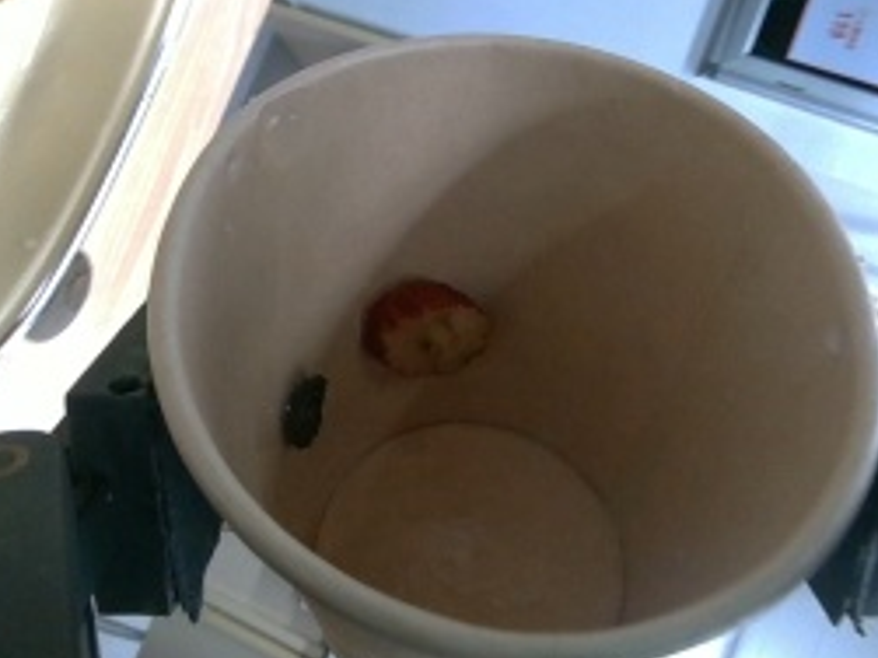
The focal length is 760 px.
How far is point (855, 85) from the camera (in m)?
1.327
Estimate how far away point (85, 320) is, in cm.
40.8
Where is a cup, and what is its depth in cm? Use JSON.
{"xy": [543, 512], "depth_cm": 13.8}
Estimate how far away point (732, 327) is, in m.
0.092
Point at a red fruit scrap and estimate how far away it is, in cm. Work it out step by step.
Pixel: (425, 330)
Edges: (362, 327), (487, 327)
Span in pixels = 487 - 362 = 125 px
Actual span ~ 2.3 cm
Distance = focal length * actual span / span in pixels = 760 * 2.3 / 125 = 14.0 cm
